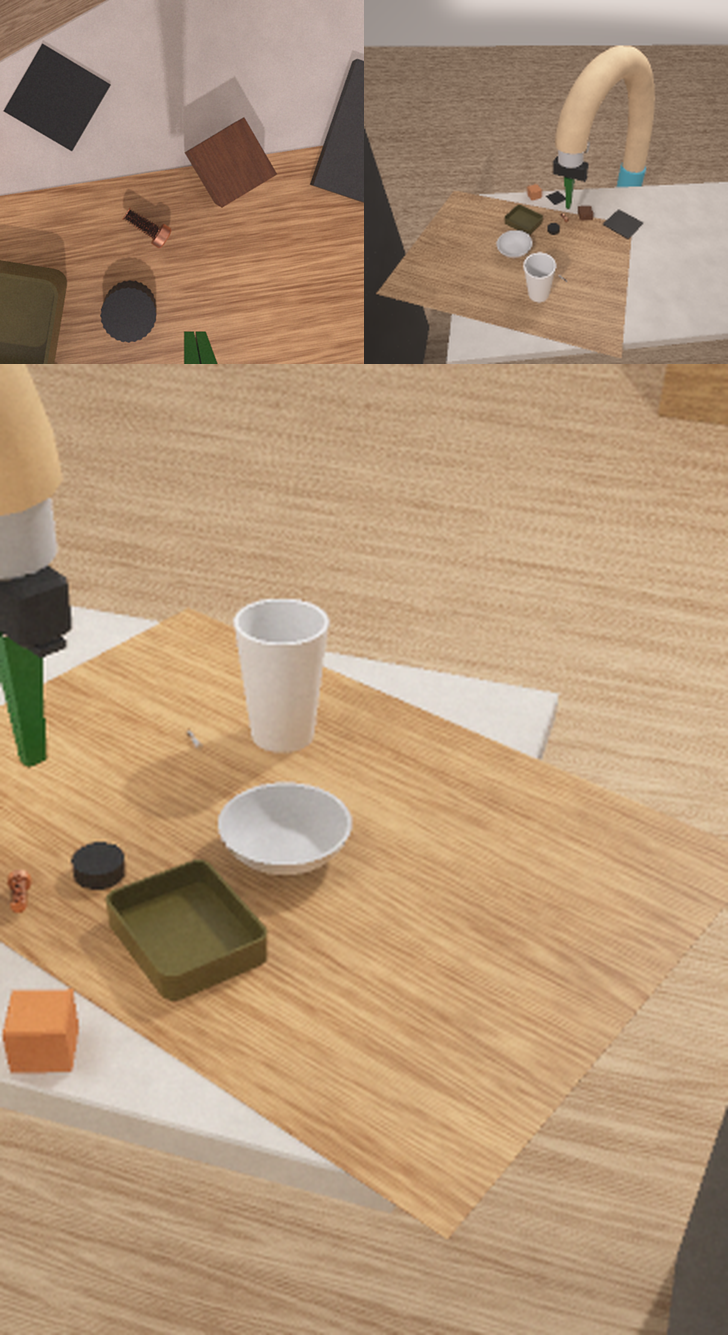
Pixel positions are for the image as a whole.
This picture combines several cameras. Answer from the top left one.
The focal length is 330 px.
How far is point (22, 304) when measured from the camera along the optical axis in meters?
0.219

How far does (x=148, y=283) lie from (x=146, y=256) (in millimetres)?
19

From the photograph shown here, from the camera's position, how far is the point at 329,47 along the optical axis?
0.762 ft

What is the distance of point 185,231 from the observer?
0.229 metres

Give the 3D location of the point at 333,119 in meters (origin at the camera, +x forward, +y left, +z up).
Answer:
(0.231, -0.102, 0.042)

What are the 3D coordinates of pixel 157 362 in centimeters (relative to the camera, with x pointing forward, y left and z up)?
(23.2, 1.7, -12.5)

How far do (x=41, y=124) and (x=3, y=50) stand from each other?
900mm

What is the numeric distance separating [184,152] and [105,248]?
0.085m

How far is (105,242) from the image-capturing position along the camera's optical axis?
225mm

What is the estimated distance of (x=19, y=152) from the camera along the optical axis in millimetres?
218

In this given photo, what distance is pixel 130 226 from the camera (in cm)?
22.6

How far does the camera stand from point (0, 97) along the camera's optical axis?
0.706ft

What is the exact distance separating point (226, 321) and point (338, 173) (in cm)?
12.6

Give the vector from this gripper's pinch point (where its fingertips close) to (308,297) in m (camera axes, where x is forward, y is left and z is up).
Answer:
(0.095, -0.083, -0.009)

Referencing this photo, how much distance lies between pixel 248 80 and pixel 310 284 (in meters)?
0.147

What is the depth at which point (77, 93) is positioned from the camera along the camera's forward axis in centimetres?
21.7

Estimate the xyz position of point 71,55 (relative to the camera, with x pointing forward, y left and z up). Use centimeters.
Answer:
(21.8, 7.3, 8.4)

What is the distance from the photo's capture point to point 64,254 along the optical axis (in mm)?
223

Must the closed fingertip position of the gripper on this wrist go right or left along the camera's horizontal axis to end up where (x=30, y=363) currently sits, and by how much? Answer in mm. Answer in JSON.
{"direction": "left", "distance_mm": 108}

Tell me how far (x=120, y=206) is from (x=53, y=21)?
0.924 m
